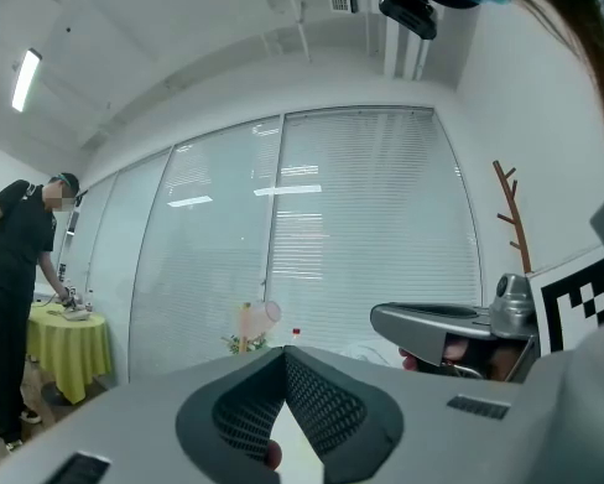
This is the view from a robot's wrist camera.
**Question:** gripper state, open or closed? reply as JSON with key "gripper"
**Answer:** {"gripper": "closed"}

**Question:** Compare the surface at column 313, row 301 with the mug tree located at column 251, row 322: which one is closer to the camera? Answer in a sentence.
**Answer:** It looks like the mug tree located at column 251, row 322 is nearer.

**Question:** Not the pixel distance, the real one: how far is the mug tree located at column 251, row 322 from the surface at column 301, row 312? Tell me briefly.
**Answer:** Around 0.449 metres, point to point.

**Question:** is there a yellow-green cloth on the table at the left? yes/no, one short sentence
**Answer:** Yes, the table on the left has a yellow-green cloth on it.

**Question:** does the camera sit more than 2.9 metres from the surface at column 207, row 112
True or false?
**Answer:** false

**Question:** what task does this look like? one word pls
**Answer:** Hanging

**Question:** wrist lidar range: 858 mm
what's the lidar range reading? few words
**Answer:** 858 mm

